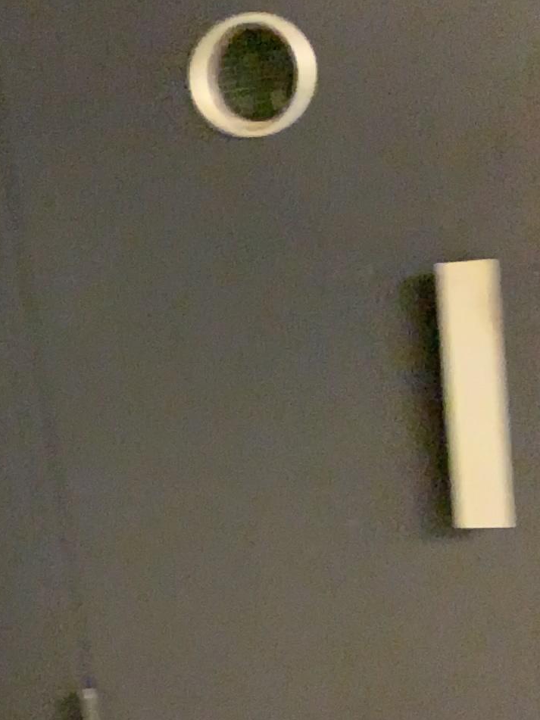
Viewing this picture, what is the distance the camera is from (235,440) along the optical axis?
2.12 metres

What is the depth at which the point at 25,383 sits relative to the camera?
2.17 metres

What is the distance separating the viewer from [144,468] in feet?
7.10

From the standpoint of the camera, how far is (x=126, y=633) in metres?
2.25

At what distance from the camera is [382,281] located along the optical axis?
2005 millimetres

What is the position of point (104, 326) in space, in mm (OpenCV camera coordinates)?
(-292, -59, 2116)

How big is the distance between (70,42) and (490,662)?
4.22ft

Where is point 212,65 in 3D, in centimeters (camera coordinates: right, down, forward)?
(-9, -48, 197)

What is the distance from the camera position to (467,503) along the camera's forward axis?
202cm

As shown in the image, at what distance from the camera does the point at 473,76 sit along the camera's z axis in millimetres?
1904

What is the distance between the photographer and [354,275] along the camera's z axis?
201cm

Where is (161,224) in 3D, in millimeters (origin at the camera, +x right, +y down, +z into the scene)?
(-186, -231, 2053)

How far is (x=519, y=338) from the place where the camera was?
6.45 ft
